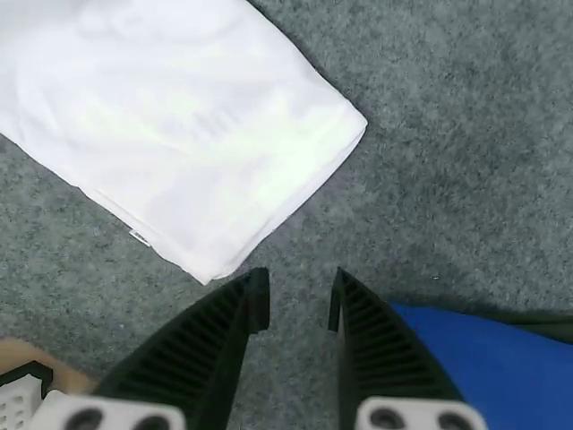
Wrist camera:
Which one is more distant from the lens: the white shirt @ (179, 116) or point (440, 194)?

Point (440, 194).

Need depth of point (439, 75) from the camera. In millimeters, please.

253 mm.

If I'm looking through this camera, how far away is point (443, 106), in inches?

10.2 in.

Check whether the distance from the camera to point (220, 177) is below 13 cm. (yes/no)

No.

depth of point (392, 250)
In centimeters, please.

27.8 cm.

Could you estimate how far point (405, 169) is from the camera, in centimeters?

26.4 cm.

